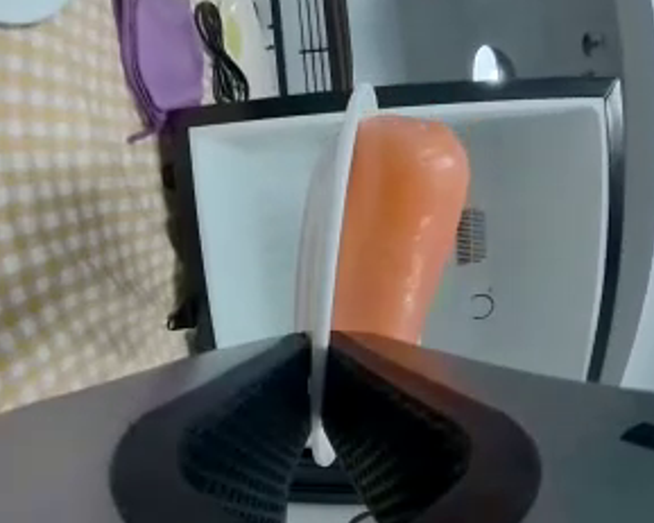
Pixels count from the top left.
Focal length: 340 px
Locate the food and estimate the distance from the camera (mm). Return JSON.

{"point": [403, 232], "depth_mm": 106}

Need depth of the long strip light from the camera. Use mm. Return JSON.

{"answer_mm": null}

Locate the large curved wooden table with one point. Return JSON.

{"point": null}

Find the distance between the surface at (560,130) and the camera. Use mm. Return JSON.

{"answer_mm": 285}

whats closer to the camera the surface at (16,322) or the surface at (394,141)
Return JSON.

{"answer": "surface at (394,141)"}

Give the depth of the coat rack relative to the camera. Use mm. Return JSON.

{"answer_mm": null}

